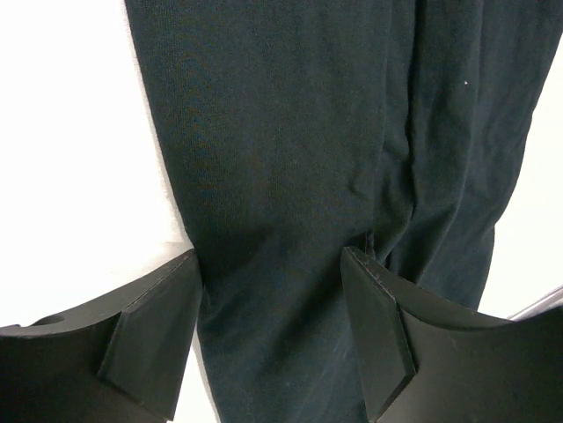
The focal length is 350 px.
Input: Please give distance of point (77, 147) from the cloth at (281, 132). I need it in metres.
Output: 0.075 metres
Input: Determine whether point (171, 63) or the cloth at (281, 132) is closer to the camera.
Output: Point (171, 63)
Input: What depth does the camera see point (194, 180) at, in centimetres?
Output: 13.2 centimetres
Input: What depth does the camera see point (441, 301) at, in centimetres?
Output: 8.6 centimetres
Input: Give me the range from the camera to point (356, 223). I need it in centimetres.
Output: 17.9 centimetres
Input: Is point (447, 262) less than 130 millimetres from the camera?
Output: Nope
